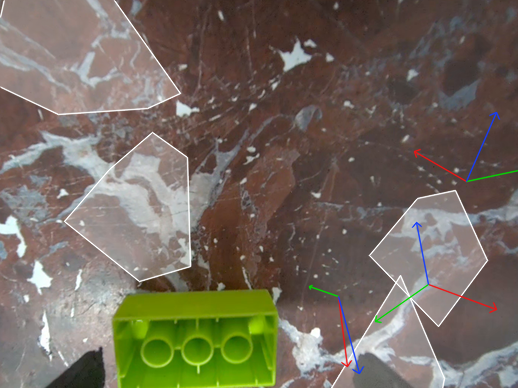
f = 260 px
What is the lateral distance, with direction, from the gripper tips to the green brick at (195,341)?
Left: 0.4 inches.
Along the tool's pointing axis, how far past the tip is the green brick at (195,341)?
0.5 inches.
